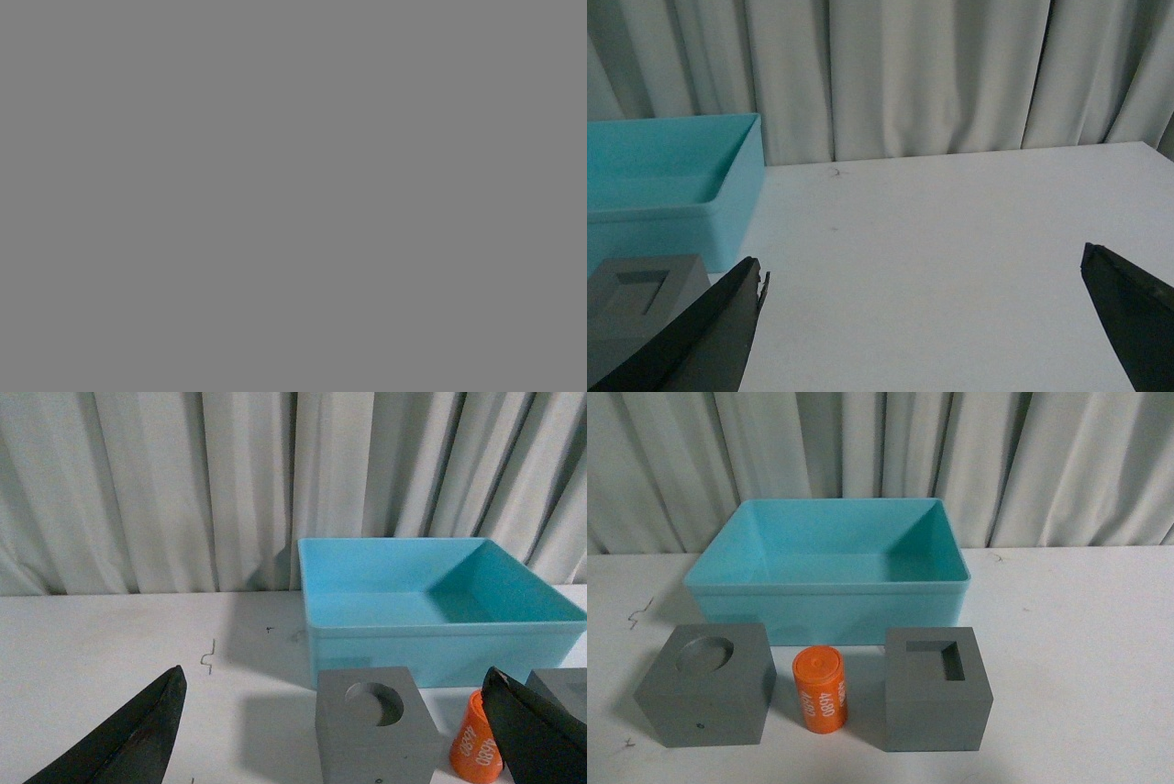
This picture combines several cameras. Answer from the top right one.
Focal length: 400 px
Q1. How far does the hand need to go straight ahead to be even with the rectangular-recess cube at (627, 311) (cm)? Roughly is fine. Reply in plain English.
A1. The approach depth from the fingertips to the rectangular-recess cube at (627, 311) is about 15 cm.

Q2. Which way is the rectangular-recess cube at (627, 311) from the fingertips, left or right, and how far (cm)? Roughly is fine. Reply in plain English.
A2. The lateral offset of the rectangular-recess cube at (627, 311) from the gripper fingertips is 21 cm left.

